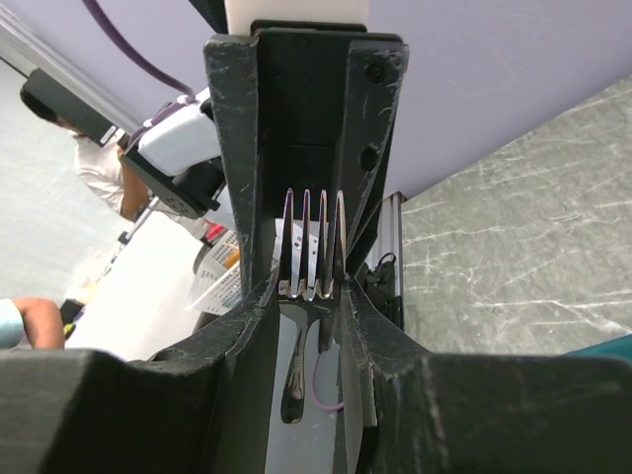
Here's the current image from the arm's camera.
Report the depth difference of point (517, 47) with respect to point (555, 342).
181 mm
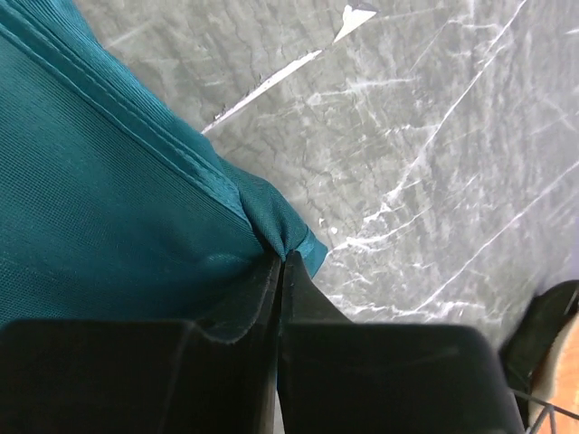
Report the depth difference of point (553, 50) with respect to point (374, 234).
78 mm
